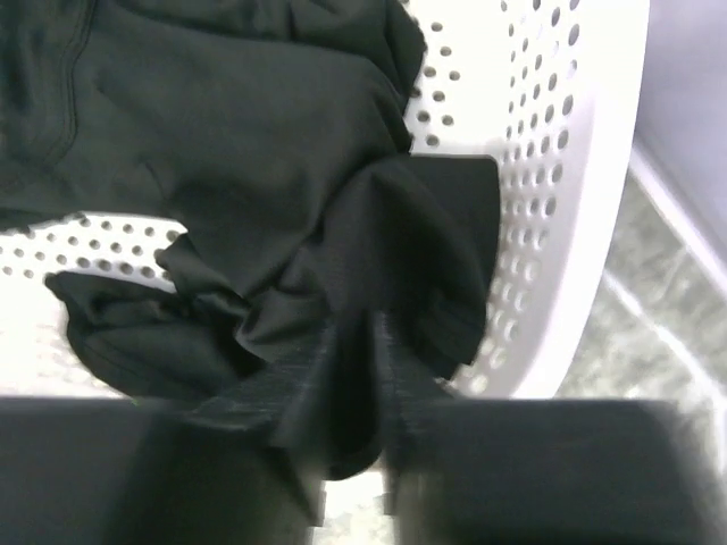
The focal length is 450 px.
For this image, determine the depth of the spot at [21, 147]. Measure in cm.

20.7 centimeters

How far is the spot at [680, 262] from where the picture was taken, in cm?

22.3 centimeters

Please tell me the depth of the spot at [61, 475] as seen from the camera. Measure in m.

0.031 meters

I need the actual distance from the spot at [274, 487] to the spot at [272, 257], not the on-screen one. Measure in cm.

11.0 centimeters

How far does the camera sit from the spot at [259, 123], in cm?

16.3 centimeters

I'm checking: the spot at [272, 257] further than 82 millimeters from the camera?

yes

